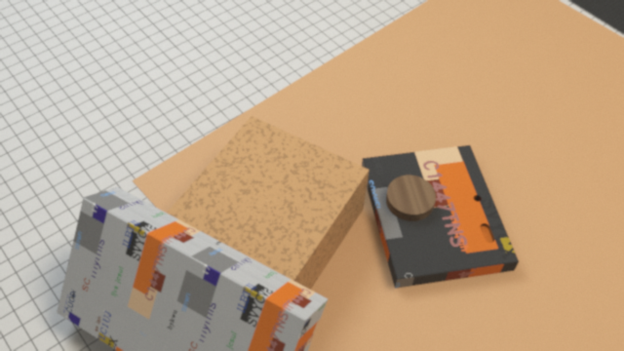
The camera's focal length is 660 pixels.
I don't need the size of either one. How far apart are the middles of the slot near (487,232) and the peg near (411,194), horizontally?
5 cm.
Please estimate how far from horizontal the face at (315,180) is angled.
0 deg.
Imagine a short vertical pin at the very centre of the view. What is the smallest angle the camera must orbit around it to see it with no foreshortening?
52 deg.
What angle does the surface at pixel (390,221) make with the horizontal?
0 deg.
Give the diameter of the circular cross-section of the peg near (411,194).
3 cm.
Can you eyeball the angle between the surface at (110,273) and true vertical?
36 deg.
